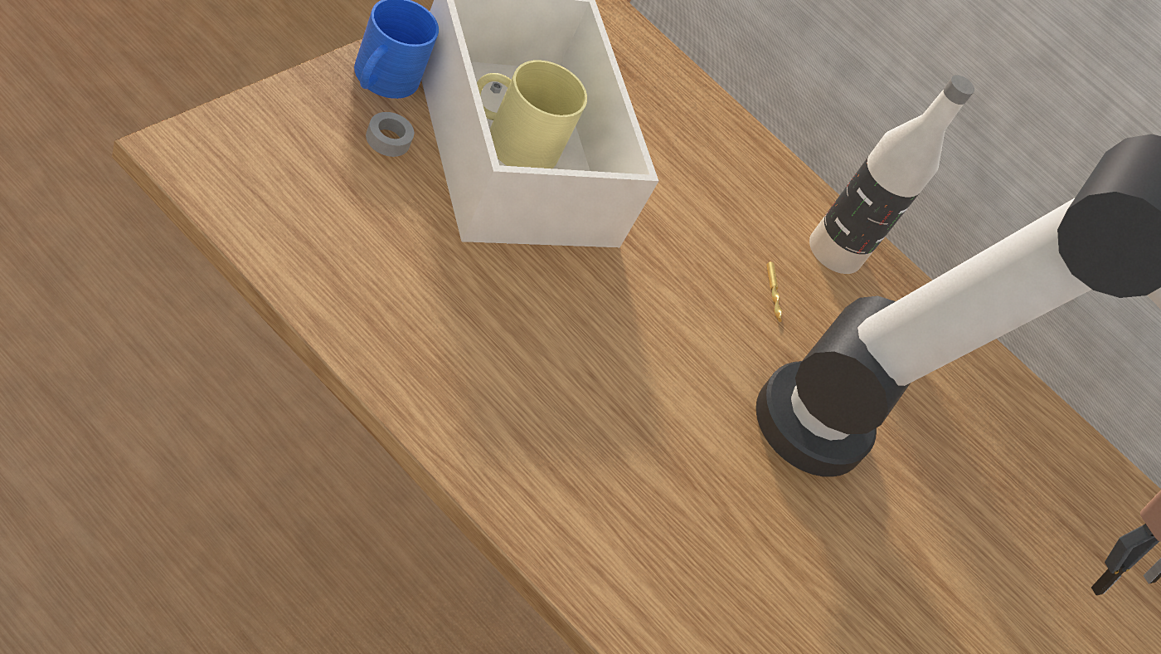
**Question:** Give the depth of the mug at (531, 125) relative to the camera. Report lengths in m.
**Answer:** I'd say 1.67 metres.

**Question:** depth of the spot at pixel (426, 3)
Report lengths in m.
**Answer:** I'd estimate 3.03 metres.

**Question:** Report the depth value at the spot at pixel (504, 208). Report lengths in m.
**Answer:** Estimated at 1.60 metres.

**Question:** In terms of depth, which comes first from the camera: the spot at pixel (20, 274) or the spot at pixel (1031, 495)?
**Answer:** The spot at pixel (1031, 495).

